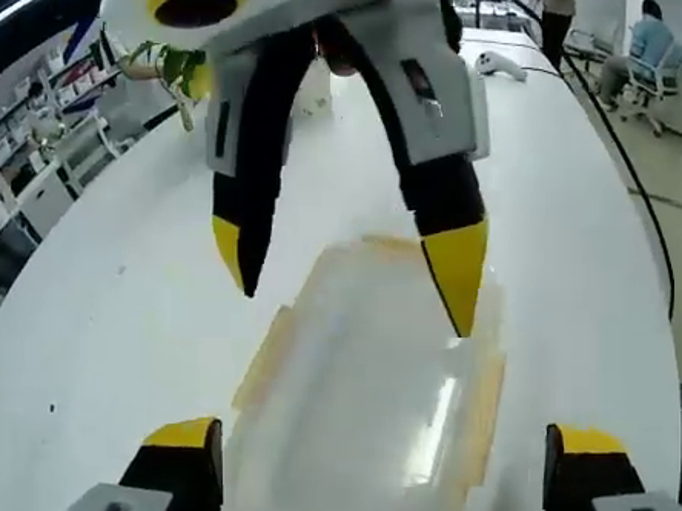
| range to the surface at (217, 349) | 25.8 cm. |
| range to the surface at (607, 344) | 17.6 cm. |
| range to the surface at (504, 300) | 22.8 cm. |
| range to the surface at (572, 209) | 27.6 cm. |
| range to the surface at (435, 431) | 17.5 cm. |
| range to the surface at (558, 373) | 17.6 cm. |
